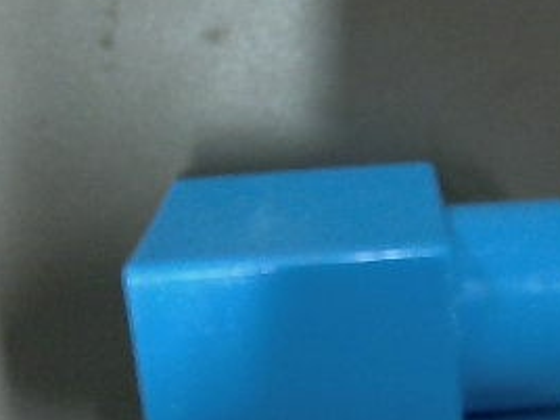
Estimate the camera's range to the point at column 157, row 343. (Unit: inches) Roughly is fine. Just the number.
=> 4
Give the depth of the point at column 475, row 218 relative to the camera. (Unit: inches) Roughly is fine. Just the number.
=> 5
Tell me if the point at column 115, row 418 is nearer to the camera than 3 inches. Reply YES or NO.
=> NO
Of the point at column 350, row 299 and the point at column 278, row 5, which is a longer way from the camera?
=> point at column 278, row 5
